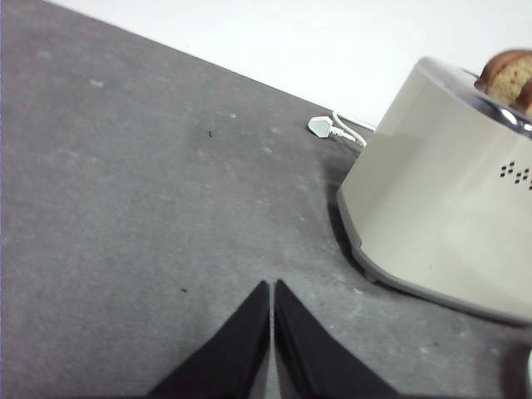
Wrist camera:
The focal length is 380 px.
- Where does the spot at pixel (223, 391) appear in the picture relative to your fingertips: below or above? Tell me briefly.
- The spot at pixel (223, 391) appears below the fingertips in the picture.
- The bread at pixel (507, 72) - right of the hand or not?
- Yes
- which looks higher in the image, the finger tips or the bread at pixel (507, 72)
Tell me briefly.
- The bread at pixel (507, 72) is higher in the image.
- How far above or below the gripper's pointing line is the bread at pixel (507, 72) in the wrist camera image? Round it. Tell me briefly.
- Roughly 6 cm up.
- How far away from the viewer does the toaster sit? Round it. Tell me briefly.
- 30 cm.
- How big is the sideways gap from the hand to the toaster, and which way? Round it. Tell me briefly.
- 13 cm right or so.
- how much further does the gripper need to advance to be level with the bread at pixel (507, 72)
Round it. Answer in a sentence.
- The bread at pixel (507, 72) is 25 cm ahead.
